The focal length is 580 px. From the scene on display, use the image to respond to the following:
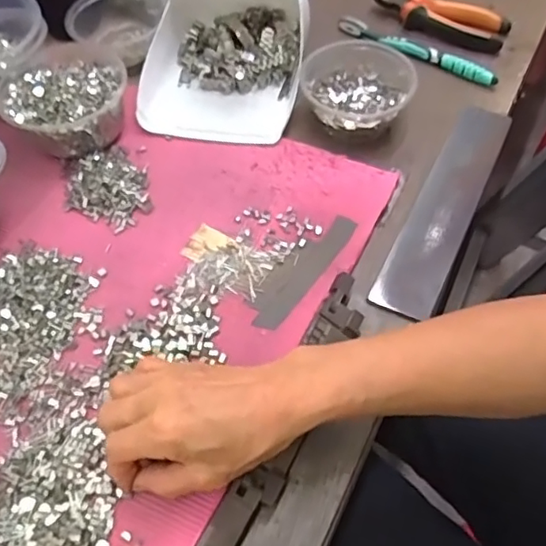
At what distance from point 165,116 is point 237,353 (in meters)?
0.260

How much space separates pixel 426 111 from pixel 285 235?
0.703 ft

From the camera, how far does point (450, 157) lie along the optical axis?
54.2cm

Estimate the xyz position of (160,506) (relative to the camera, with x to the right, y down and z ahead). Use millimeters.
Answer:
(-72, 148, 381)

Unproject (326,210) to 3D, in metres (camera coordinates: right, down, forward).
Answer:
(0.046, -0.054, 0.500)

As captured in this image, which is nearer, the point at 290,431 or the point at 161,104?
the point at 290,431

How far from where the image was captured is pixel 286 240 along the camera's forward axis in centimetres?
48.5

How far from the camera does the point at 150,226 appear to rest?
1.646ft

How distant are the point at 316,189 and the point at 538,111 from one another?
117.3cm

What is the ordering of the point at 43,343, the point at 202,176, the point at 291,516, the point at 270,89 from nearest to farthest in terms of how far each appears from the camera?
the point at 291,516, the point at 43,343, the point at 202,176, the point at 270,89

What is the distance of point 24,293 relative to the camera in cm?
46.1

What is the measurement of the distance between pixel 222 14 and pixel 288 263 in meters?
0.311

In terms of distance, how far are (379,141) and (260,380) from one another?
298mm

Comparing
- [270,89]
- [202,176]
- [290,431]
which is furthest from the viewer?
[270,89]

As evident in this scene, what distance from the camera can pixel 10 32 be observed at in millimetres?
587

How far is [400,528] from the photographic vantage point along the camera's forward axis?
524 mm

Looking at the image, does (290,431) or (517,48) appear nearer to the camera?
(290,431)

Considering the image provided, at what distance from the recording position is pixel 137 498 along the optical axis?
1.263ft

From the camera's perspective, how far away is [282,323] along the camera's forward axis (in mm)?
449

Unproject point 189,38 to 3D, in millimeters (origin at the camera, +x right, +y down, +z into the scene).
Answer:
(-91, -256, 623)

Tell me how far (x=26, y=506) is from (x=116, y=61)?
1.239 feet

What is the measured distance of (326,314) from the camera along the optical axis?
0.440 meters

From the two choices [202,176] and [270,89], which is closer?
[202,176]
